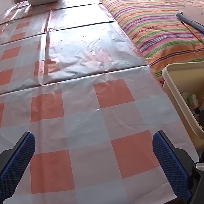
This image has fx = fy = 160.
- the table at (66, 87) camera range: 28.1 centimeters
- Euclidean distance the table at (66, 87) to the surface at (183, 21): 47.1 centimeters
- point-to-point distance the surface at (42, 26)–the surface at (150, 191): 55.2 centimeters
